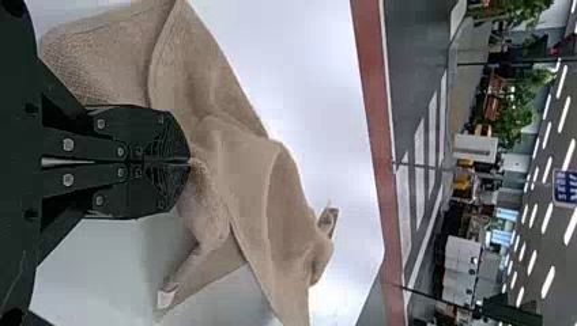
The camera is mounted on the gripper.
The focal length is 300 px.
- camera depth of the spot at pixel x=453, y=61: 20 ft
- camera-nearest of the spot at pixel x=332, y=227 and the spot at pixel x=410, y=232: the spot at pixel x=332, y=227
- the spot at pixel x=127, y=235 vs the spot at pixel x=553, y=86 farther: the spot at pixel x=553, y=86
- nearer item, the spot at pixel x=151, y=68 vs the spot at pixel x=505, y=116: the spot at pixel x=151, y=68
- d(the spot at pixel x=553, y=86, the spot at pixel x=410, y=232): 32 ft
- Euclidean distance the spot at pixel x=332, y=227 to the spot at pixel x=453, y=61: 23 ft
